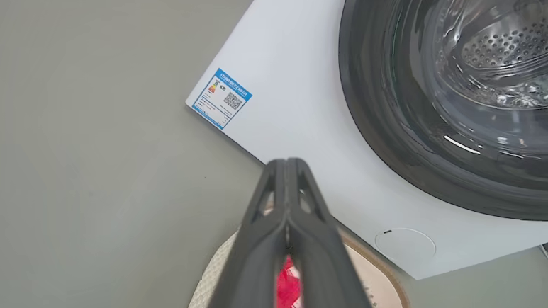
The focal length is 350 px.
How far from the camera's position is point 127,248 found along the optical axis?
454 mm

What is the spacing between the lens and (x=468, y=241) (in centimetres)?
59.0

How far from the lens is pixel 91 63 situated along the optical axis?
55.2cm

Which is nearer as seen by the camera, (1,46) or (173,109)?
(1,46)

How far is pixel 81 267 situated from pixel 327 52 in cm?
40.3

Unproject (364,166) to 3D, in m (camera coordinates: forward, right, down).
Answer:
(0.558, 0.147, 0.021)

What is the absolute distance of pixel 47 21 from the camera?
53.9 centimetres

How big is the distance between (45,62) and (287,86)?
353 mm

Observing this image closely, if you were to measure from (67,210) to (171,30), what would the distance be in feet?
1.398

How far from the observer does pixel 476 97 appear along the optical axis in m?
0.451

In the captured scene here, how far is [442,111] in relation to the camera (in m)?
0.453

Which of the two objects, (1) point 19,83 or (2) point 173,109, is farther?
(2) point 173,109

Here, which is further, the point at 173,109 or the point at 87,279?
the point at 173,109

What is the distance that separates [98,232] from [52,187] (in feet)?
0.263

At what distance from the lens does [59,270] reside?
1.320 feet

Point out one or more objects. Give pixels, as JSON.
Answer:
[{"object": "basket", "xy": [200, 305]}]

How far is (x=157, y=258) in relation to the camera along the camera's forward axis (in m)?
0.471

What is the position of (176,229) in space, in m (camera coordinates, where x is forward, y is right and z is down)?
(0.505, -0.140, 0.107)
